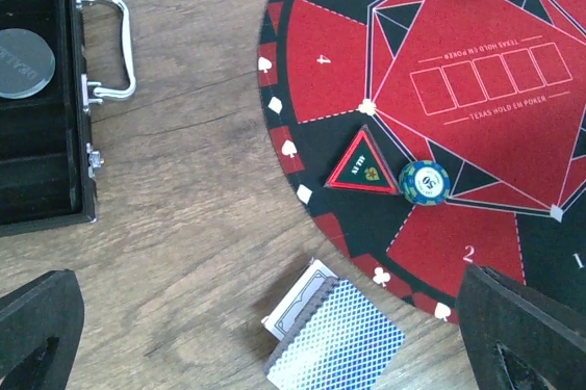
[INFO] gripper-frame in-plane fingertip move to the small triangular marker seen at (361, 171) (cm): 8.3 right, 10.3 down
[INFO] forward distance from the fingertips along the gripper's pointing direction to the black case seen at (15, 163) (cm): 20.2
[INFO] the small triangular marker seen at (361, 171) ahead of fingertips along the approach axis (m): 0.248
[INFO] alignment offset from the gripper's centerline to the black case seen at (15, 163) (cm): 19.4 left, 7.2 down
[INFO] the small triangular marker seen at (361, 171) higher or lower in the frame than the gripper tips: higher
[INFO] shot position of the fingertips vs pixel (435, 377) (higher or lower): higher
